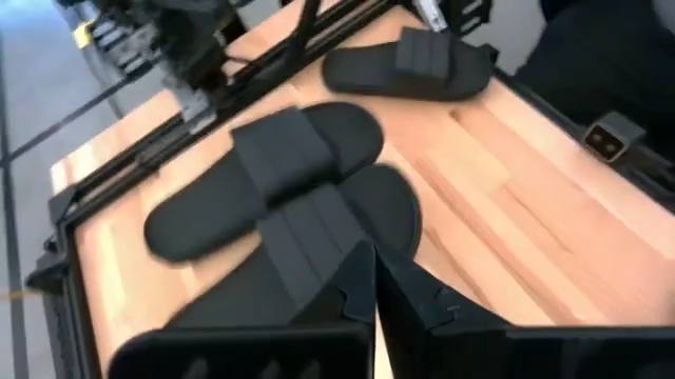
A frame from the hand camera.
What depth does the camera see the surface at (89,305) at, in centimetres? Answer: 54.3 cm.
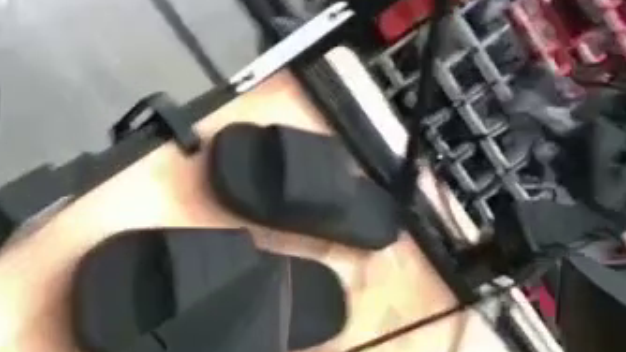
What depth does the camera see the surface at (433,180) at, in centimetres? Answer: 85.1 cm.
